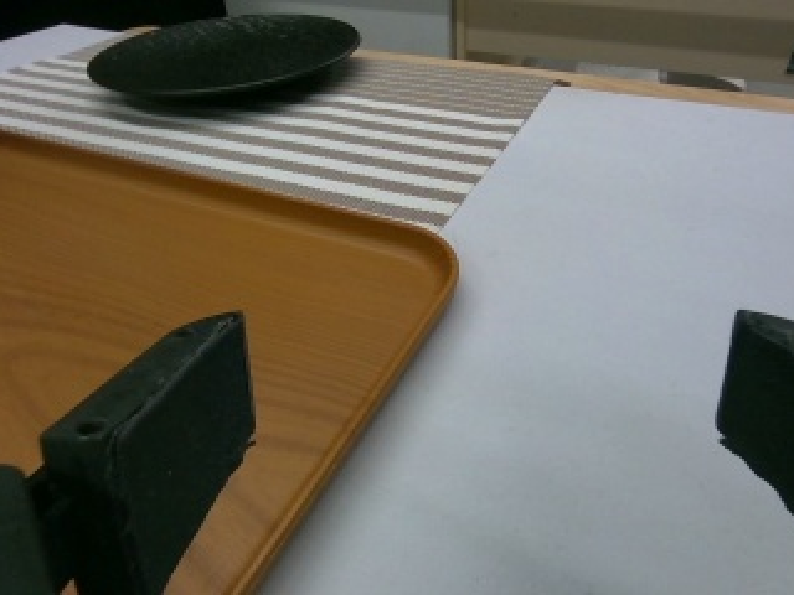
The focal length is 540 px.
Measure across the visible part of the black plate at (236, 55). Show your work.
True span ~ 20.2 cm
Opposite edges: (88, 72), (359, 40)
Span in the image = sqrt((359 - 88)**2 + (72 - 40)**2) = 273 px
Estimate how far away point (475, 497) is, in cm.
15.3
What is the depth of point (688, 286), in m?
0.223
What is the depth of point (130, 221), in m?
0.264
